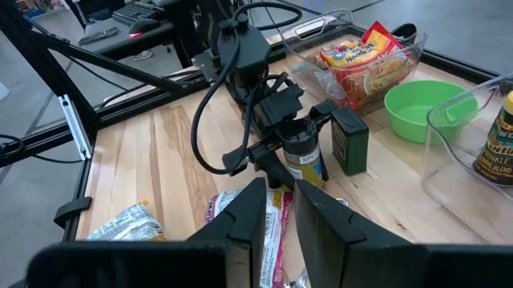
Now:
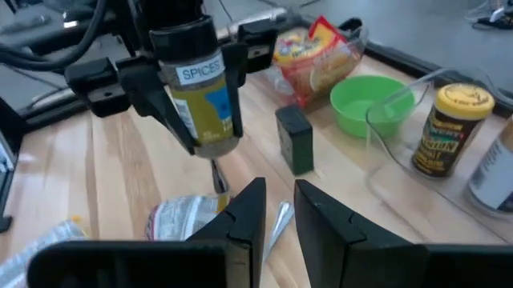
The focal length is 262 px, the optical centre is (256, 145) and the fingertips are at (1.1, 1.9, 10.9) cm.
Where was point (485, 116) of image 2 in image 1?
out of view
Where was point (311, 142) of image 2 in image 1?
[366, 143]
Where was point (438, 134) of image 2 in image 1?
[506, 138]
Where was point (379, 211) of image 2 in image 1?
[437, 215]
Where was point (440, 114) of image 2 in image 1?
[510, 117]
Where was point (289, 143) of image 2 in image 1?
[344, 143]
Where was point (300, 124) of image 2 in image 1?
[357, 125]
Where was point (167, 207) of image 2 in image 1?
[226, 197]
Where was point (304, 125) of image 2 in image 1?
[361, 126]
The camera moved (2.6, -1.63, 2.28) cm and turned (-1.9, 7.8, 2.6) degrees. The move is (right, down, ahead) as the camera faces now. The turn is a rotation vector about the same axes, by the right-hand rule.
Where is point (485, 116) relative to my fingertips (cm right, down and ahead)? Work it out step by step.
Match in image 1: out of view, so can't triangulate
Depth by eye ≈ 25.4 cm
Right of the camera ≈ 22.4 cm
Down from the camera ≈ -2.8 cm
From the fingertips = (right, down, depth) - fingertips = (22.4, -2.8, 25.4) - (1.1, 1.9, 10.9) = (21.3, -4.7, 14.5) cm
Between the fingers? no
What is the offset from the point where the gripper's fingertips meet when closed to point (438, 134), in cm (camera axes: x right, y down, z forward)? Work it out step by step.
Match in image 1: (506, 138)
Lens distortion: small
Corrected for the turn = (506, 138) rotated by (1.9, -7.8, -2.6) degrees = (445, 121)
Parallax in y = 121 - 134 = -13 px
Pixels from centre = 121 - 145 = -24 px
Depth = (focal length × move down - pixels from centre × move ahead) / parallax = (262 × (-1.63) - (-24) × 2.28) / (-13) = (-427.06 - (-54.72)) / (-13) = -372.34 / (-13) = 28.6 cm
Right of the camera = (x - centre x) × depth / focal length = (438 - 256) × 28.6 / 262 = 19.9 cm
Down from the camera = (y - centre y) × depth / focal length = (134 - 145) × 28.6 / 262 = -1.2 cm
From the fingertips = (right, down, depth) - fingertips = (19.9, -1.2, 28.6) - (1.1, 1.9, 10.9) = (18.8, -3.1, 17.7) cm
Between the fingers? no
